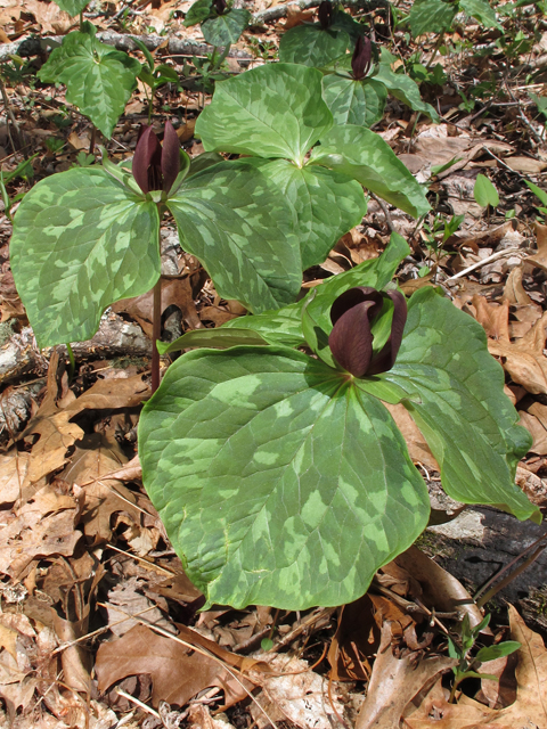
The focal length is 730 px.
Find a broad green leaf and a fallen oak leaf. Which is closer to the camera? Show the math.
Broad green leaf: at (276, 477), depth ≈ 30.2 cm
Fallen oak leaf: at (171, 665), depth ≈ 37.1 cm
Compare the depths: 30.2 < 37.1
Closer to the camera: broad green leaf
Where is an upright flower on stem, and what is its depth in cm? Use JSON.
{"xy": [360, 332], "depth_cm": 29.4}
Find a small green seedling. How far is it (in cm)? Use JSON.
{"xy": [479, 657], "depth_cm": 33.6}
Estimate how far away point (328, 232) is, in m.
0.45
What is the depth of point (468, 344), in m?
0.33
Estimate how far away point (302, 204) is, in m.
0.45
